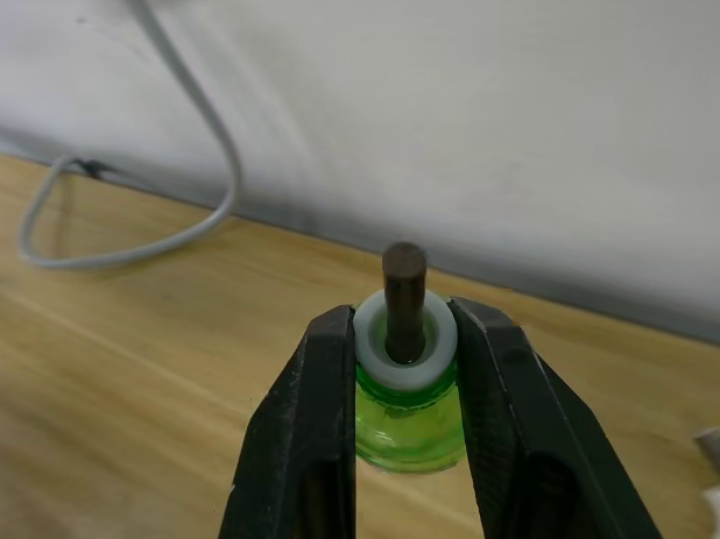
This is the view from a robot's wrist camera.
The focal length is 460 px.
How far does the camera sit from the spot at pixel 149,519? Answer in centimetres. 21.2 centimetres
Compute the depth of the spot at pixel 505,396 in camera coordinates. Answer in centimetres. 6.6 centimetres
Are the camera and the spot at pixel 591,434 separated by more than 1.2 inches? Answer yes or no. yes
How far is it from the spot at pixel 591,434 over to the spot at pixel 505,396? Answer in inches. 0.5 inches
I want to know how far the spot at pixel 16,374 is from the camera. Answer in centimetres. 27.7 centimetres
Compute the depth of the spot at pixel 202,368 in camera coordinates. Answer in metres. 0.247 metres
